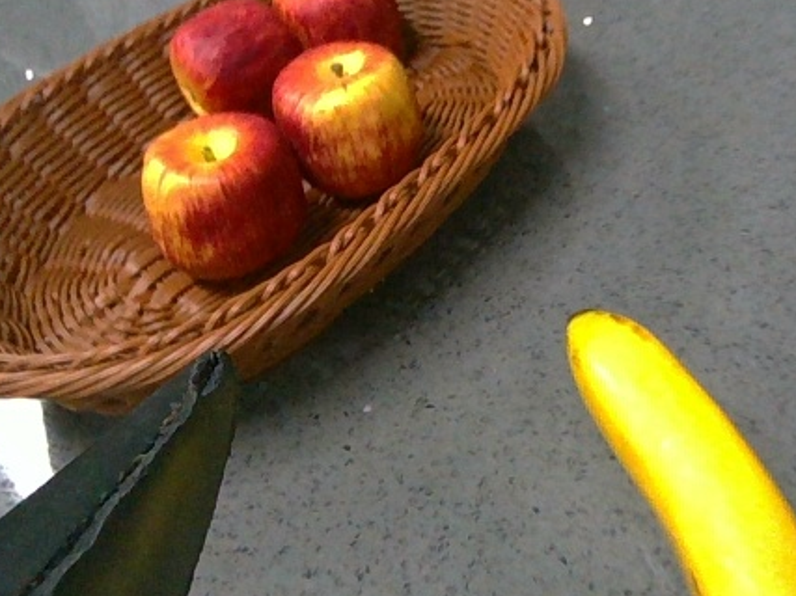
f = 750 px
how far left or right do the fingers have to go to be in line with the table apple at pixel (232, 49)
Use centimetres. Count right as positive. -12
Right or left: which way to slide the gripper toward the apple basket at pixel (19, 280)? left
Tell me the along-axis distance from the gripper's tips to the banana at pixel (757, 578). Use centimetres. 5
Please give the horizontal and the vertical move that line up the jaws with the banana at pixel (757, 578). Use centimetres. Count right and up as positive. (8, -12)
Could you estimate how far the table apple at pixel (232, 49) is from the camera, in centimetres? 38
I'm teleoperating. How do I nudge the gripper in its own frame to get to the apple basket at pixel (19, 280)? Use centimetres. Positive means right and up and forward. (-22, -14, 21)
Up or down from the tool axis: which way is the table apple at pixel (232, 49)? down
